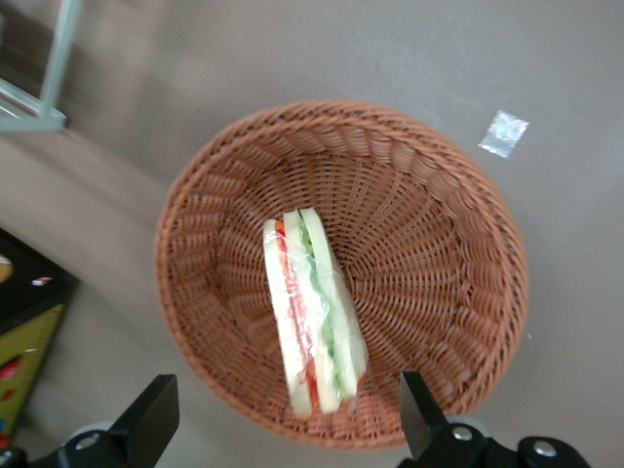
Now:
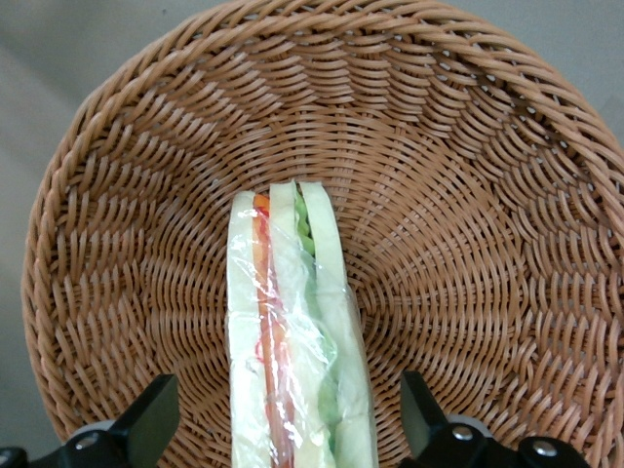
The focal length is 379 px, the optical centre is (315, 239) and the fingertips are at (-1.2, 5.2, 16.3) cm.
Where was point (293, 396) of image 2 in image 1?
[308, 332]
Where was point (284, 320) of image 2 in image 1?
[300, 294]
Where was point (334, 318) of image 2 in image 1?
[327, 289]
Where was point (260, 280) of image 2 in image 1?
[285, 274]
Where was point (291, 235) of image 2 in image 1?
[299, 245]
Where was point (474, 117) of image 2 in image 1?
[397, 153]
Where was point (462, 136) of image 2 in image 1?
[396, 162]
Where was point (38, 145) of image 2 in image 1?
[134, 203]
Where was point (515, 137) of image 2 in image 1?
[425, 162]
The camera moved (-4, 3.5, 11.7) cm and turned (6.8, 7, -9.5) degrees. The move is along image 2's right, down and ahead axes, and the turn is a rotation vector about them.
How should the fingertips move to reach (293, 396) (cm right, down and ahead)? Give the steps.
Same point in image 1: (308, 332)
Lens distortion: small
Corrected for the turn = (308, 332) rotated by (-6.8, -7, 9.5) degrees = (240, 376)
Disparity in x = 240 - 293 = -53 px
Pixels from centre = 240 - 315 = -75 px
Depth = (focal length · move right - pixels from centre · move ahead) / disparity = (379 · (-4) - (-75) · 11.7) / (-53) = (-1516 - (-877.5)) / (-53) = -638.5 / (-53) = 12.0 cm
Right of the camera = (x - centre x) · depth / focal length = (293 - 315) · 12.0 / 379 = -0.7 cm
Down from the camera = (y - centre y) · depth / focal length = (396 - 239) · 12.0 / 379 = 5.0 cm
Offset = (right, down, depth) - fingertips = (-0.7, 5.0, 12.0) - (-1.2, 5.2, 16.3) = (0.5, -0.2, -4.3) cm
If I closed now, would that point be between the fingertips? maybe
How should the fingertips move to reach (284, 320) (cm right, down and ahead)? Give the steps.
Same point in image 1: (300, 294)
Lens distortion: small
Corrected for the turn = (300, 294) rotated by (-6.8, -7, 9.5) degrees = (239, 335)
Disparity in x = 239 - 284 = -45 px
Pixels from centre = 239 - 315 = -76 px
Depth = (focal length · move right - pixels from centre · move ahead) / disparity = (379 · (-4) - (-76) · 11.7) / (-45) = (-1516 - (-889.2)) / (-45) = -626.8 / (-45) = 13.9 cm
Right of the camera = (x - centre x) · depth / focal length = (284 - 315) · 13.9 / 379 = -1.1 cm
Down from the camera = (y - centre y) · depth / focal length = (320 - 239) · 13.9 / 379 = 3.0 cm
Offset = (right, down, depth) - fingertips = (-1.1, 3.0, 13.9) - (-1.2, 5.2, 16.3) = (0.1, -2.2, -2.4) cm
If I closed now, would that point be between the fingertips? no
